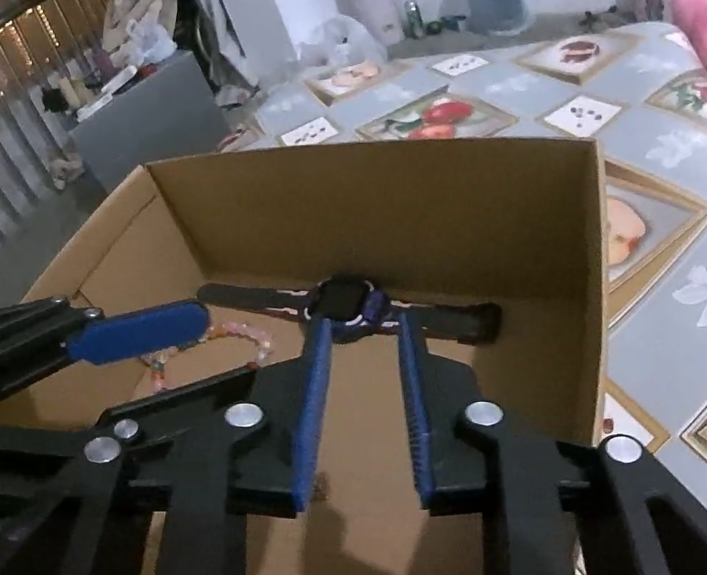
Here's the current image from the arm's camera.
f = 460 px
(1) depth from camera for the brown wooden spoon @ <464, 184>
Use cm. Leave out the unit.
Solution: Brown wooden spoon not visible.
